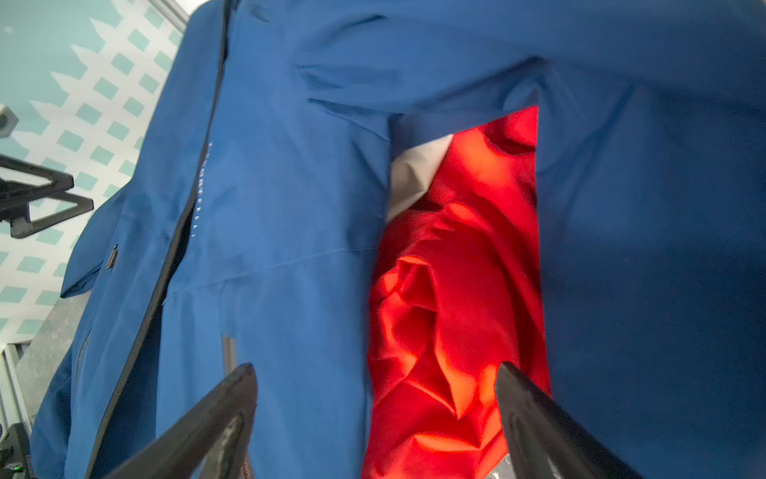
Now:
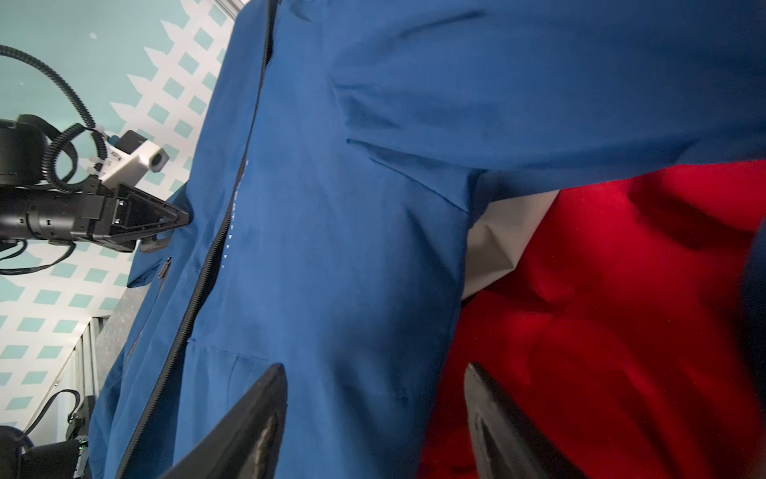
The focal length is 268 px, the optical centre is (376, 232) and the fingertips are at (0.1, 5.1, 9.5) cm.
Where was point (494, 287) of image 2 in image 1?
[413, 206]
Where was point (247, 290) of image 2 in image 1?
[224, 236]
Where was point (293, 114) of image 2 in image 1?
[260, 96]
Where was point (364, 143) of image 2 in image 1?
[320, 101]
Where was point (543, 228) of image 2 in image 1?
[442, 165]
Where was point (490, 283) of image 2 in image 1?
[411, 204]
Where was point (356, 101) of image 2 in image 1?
[312, 75]
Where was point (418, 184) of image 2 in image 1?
[358, 125]
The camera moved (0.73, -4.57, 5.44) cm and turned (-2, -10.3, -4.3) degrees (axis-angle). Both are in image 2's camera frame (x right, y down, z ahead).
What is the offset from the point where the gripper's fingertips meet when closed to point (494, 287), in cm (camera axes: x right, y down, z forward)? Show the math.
Match in image 1: (413, 206)
Lens distortion: small, but non-square pixels can throw off triangulation
Depth by eye ≈ 13.0 cm
Right of the camera ≈ 5.7 cm
Down from the camera ≈ 2.5 cm
From the fingertips = (right, down, depth) - fingertips = (5.7, 2.5, 13.0) - (0.1, 5.1, 9.5) = (5.6, -2.6, 3.5) cm
Would the fingertips close on that exact spot? no
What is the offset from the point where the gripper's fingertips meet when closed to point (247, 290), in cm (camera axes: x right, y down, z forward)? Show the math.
Match in image 1: (224, 236)
Lens distortion: small
Without the rotation = (224, 236) rotated by (2, 10.3, 4.3) degrees = (283, 218)
Shift in y = 218 - 290 = -72 px
Pixels from centre = 218 - 232 = -14 px
Depth = (focal length × move down - pixels from centre × move ahead) / shift = (268 × (-4.57) - (-14) × 5.44) / (-72) = (-1224.76 - (-76.16)) / (-72) = -1148.6 / (-72) = 16.0 cm
Right of the camera ≈ -7.7 cm
Down from the camera ≈ 3.2 cm
From the fingertips = (right, down, depth) - fingertips = (-7.7, 3.2, 16.0) - (0.1, 5.1, 9.5) = (-7.8, -1.9, 6.5) cm
Would the fingertips close on that exact spot? no
